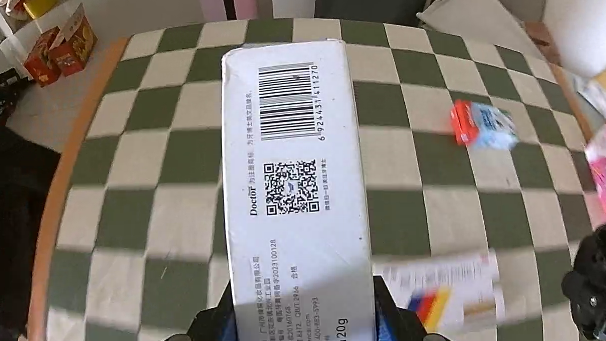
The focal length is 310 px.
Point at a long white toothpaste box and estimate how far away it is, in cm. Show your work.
Position in the image: (296, 208)
Endpoints: (232, 287), (371, 275)
Size in the image = sqrt((371 - 232)**2 + (287 - 275)**2) = 140 px
Real size ~ 4.6 cm
Depth = focal length * real size / size in the image = 310 * 4.6 / 140 = 10.2 cm
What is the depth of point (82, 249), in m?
0.308
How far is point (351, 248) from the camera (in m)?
0.098
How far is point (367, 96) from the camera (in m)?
0.401
